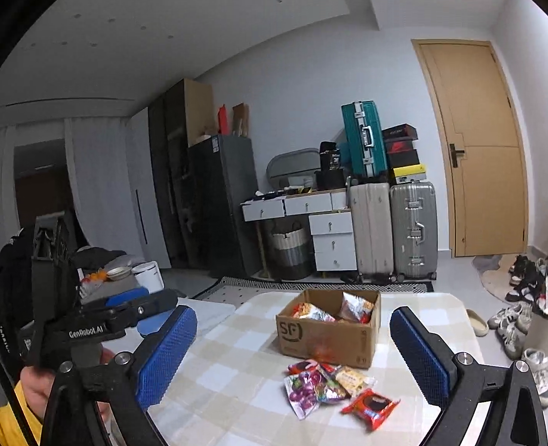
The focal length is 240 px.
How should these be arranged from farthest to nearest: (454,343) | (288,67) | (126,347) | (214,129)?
(214,129) > (288,67) > (126,347) > (454,343)

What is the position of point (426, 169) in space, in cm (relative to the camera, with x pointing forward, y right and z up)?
(171.4, 131.2, 49.2)

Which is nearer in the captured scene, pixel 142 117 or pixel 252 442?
pixel 252 442

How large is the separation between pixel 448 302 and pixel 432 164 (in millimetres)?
1682

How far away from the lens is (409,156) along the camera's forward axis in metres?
1.512

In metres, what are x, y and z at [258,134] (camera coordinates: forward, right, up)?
(2.412, -0.182, 0.948)

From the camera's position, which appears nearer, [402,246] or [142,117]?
[402,246]

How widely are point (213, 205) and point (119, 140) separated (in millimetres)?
2137

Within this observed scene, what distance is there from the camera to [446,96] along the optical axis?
1.488 m

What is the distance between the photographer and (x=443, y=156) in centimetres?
161.6

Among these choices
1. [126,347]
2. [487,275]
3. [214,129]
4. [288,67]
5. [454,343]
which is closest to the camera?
[454,343]

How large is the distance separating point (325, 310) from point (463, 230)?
1.903m

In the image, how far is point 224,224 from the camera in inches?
87.55

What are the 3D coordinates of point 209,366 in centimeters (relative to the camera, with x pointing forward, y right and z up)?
(44.0, -14.9, -31.2)

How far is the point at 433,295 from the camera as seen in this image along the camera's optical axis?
0.528 m

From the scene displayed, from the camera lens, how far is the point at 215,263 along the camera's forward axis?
2426 mm

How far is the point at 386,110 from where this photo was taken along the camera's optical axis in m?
1.786

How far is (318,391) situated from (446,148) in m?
2.142

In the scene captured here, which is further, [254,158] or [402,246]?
[254,158]

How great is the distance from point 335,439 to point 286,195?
5.889 feet

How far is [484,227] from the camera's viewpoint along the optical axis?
4.916 ft

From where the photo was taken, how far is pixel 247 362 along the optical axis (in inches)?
17.53

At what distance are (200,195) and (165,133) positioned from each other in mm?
1014
